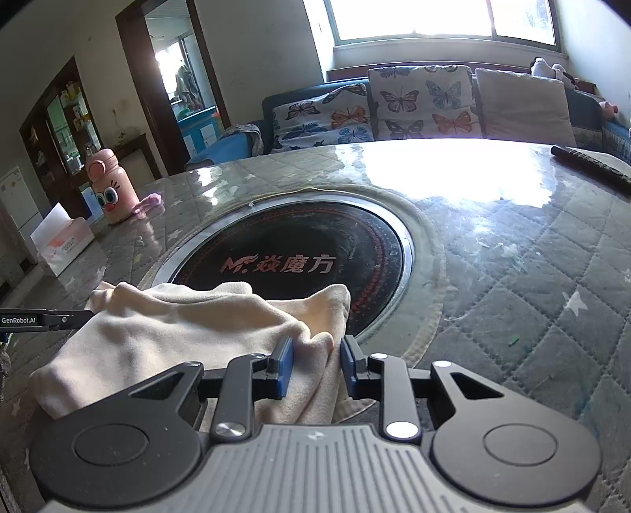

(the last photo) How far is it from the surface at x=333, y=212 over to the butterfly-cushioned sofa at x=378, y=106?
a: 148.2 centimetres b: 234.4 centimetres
a

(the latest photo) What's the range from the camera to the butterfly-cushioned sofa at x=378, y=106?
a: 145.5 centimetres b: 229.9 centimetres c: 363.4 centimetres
a

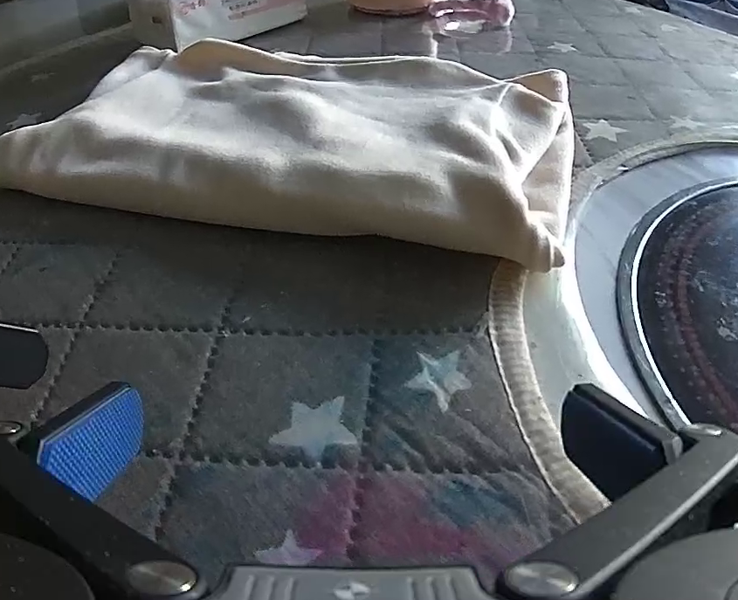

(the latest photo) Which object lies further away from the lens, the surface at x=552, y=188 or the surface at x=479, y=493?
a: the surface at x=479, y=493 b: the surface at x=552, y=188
b

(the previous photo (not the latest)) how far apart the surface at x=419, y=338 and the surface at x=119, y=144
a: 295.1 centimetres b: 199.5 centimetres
a

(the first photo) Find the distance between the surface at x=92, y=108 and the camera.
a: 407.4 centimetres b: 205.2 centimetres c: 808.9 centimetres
b

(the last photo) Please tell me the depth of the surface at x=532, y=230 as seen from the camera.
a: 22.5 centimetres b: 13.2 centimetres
a

